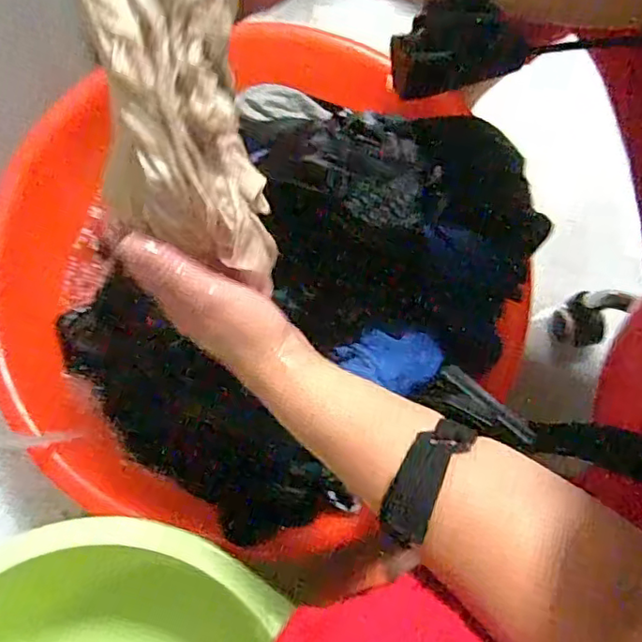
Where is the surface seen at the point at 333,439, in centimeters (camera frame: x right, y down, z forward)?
(0.7, 6.4, 32.0)

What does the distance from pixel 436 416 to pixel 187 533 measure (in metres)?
0.266

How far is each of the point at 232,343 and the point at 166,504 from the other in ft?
0.793

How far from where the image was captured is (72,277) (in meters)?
0.646

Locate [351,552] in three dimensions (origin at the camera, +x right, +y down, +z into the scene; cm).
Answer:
(2.5, 18.5, 47.8)

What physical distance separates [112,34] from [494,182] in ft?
1.263

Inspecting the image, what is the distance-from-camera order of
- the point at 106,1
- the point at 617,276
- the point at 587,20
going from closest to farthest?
the point at 106,1, the point at 587,20, the point at 617,276

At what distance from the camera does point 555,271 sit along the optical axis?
2.413 feet

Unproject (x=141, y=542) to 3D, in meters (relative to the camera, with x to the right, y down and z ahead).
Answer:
(-0.146, 0.179, 0.485)

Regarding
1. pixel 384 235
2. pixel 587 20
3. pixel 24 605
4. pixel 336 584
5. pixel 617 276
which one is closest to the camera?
pixel 587 20

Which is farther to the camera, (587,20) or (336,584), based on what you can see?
(336,584)

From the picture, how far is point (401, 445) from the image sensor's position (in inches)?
12.10

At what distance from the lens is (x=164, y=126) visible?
293 millimetres

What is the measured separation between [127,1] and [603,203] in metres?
0.624

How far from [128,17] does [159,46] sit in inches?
0.72

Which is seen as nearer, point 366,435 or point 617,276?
point 366,435

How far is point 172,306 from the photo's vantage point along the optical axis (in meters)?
0.345

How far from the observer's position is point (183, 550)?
486 mm

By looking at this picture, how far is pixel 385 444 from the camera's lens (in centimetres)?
31.0

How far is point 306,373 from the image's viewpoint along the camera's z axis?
33.8 cm

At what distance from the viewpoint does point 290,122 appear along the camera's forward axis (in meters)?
0.600

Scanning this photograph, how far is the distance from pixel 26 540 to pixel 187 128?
373 millimetres

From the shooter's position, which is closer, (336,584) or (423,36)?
(423,36)
